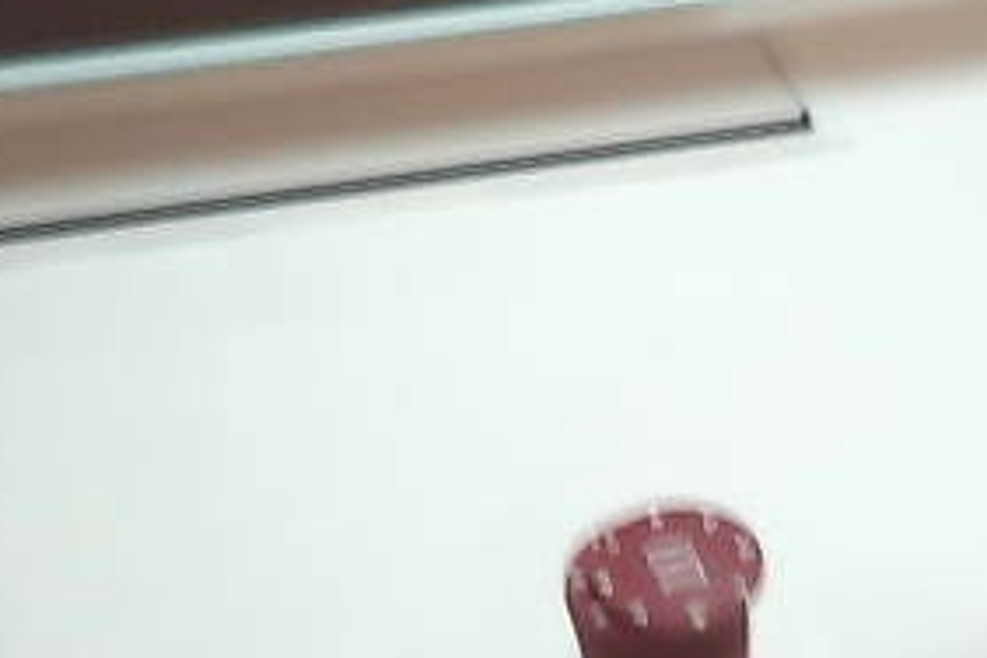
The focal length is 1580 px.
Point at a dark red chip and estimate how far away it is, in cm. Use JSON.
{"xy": [663, 586], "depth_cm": 34.6}
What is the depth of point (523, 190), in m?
0.607
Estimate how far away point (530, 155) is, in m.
0.633
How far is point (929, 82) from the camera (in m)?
0.669
